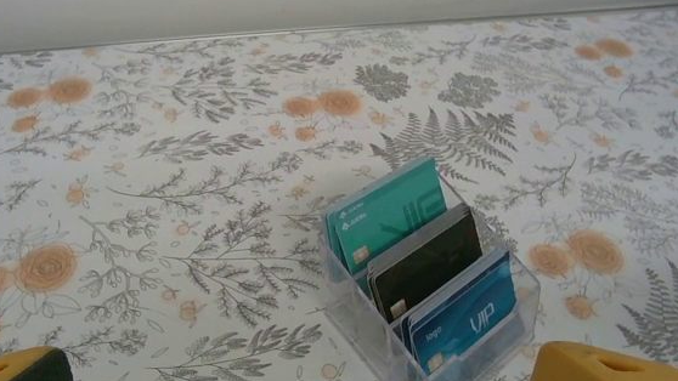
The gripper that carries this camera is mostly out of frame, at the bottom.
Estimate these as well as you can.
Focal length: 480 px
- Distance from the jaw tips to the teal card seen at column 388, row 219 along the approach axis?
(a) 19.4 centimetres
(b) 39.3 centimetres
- (a) 19.4 centimetres
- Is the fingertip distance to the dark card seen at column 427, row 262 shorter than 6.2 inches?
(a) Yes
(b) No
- (b) No
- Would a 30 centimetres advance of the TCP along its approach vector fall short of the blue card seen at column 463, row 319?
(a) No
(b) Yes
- (a) No
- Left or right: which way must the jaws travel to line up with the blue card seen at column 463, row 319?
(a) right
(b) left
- (a) right
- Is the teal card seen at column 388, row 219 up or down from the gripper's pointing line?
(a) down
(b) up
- (a) down
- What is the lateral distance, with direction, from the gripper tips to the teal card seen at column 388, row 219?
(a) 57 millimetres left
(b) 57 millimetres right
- (b) 57 millimetres right
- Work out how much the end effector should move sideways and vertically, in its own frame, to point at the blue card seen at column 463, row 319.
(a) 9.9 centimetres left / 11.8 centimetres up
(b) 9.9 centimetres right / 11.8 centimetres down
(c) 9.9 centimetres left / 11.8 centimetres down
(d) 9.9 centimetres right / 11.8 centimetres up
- (b) 9.9 centimetres right / 11.8 centimetres down
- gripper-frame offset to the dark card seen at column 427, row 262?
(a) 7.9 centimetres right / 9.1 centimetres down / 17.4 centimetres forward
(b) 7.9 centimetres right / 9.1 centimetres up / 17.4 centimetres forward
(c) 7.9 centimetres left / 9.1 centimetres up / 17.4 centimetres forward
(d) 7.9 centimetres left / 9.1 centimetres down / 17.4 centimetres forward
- (a) 7.9 centimetres right / 9.1 centimetres down / 17.4 centimetres forward
